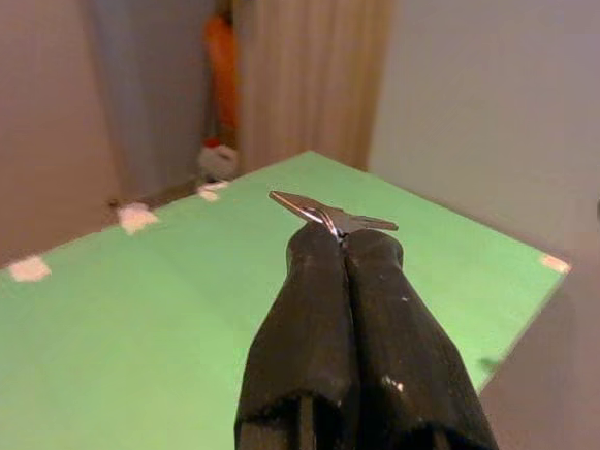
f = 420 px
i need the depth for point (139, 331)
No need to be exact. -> Point (139, 331) sits about 40 centimeters away.
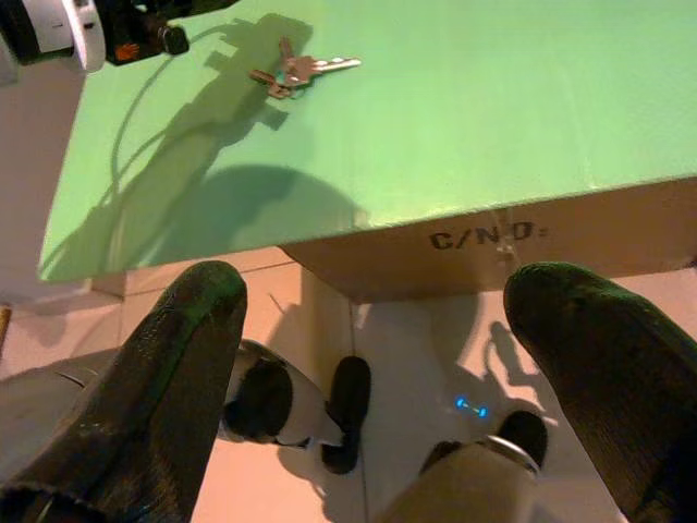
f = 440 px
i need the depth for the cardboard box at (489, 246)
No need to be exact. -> The cardboard box at (489, 246) sits about 48 centimeters away.
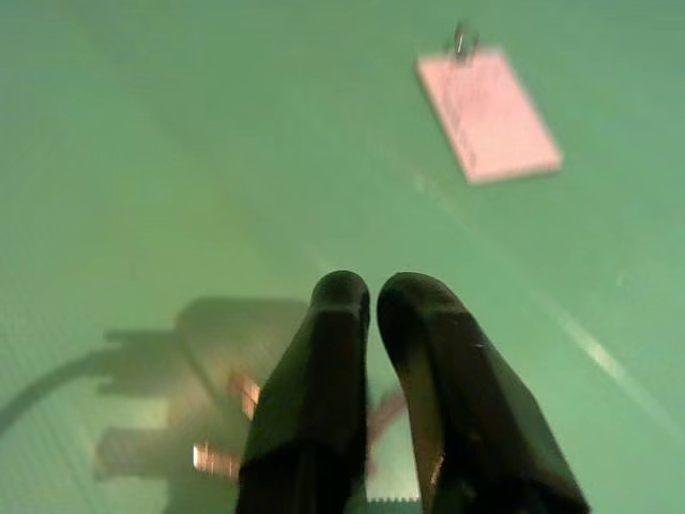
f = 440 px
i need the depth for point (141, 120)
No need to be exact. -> Point (141, 120) sits about 20 centimeters away.
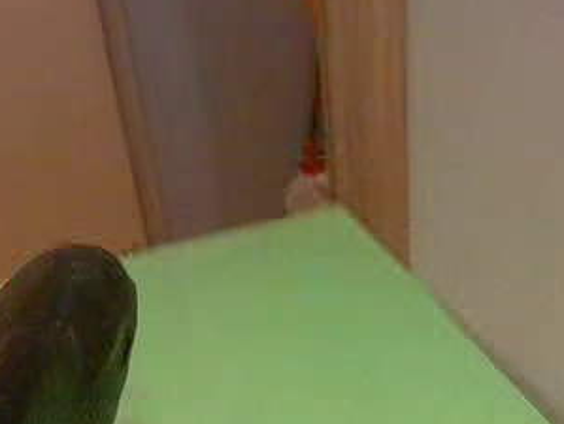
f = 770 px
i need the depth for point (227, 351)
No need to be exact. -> Point (227, 351) sits about 48 centimeters away.
